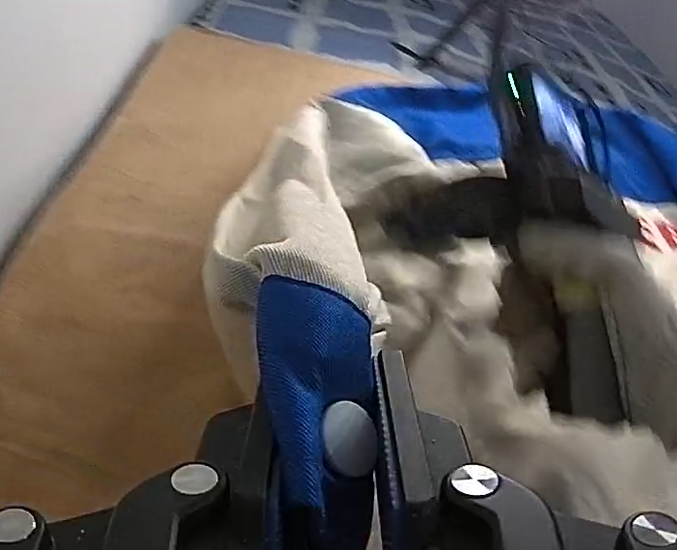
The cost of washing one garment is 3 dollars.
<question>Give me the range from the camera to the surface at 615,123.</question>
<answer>about 0.675 metres</answer>
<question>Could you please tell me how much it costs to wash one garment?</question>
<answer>3 dollars</answer>
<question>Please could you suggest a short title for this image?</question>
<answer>Robot Gripper Handling Fabric</answer>
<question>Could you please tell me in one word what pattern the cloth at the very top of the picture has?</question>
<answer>Checked</answer>
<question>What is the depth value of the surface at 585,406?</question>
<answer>about 0.259 metres</answer>
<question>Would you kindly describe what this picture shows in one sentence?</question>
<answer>A black gripper holds the blue edge of a cream and blue fabric item on a tan surface, while another dark device appears blurred at the right.</answer>
